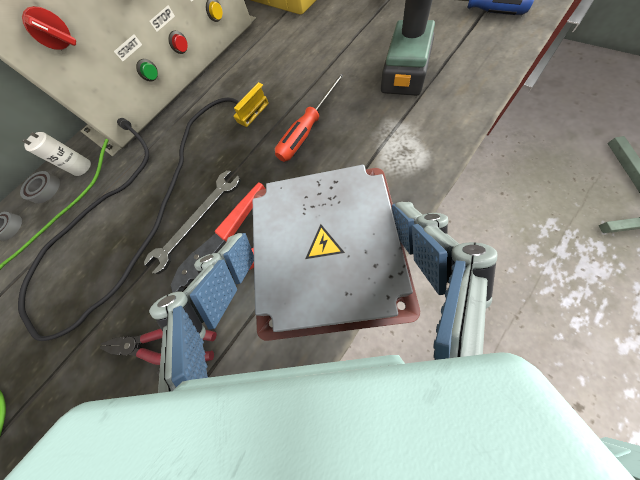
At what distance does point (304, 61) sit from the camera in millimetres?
474

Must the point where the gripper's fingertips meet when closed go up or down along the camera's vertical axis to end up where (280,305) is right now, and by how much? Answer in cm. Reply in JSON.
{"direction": "down", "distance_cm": 4.4}

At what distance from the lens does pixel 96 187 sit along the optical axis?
44.4 cm

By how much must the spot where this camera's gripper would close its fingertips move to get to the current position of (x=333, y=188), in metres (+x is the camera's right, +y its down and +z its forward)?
(0.011, -0.040, 0.014)

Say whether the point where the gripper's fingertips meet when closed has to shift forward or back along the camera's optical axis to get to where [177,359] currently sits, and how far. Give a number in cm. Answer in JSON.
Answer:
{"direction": "back", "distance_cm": 9.1}

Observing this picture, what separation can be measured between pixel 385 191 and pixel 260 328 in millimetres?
136

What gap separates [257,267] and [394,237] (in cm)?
10.0

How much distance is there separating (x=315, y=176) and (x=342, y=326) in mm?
116

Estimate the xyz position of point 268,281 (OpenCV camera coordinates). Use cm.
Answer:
(-3.6, 2.9, 16.7)

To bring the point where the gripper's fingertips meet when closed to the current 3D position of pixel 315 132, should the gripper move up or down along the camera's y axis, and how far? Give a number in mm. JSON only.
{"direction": "up", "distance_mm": 186}

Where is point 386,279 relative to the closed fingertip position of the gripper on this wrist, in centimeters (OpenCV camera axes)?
(4.4, 2.6, -1.5)

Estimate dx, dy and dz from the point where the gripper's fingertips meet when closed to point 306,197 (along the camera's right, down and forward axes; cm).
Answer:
(-1.0, -3.3, 1.4)

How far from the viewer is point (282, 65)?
48.0cm

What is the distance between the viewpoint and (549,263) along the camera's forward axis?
3.301 feet

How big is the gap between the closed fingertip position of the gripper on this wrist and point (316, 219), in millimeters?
17

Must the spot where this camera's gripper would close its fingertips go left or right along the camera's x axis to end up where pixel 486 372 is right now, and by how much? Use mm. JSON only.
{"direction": "right", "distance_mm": 28}

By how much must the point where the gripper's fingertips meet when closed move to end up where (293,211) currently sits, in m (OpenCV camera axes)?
(-0.020, -0.022, 0.012)

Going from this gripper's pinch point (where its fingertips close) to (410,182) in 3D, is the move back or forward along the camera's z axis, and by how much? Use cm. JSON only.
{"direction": "forward", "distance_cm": 17.9}

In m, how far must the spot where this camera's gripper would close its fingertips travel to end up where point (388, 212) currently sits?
0.05

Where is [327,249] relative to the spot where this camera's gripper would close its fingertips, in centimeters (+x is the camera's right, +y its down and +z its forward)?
(0.6, 0.7, -0.3)
